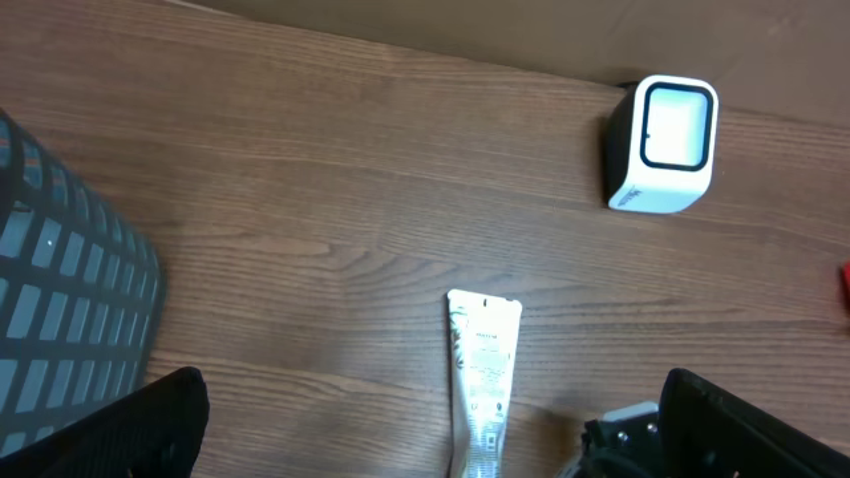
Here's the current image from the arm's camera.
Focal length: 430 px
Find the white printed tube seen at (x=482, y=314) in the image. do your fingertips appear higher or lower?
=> lower
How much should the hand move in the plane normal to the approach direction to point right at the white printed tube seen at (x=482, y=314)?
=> 5.4 cm right; 17.6 cm down
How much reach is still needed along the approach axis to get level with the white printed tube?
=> 27.4 cm
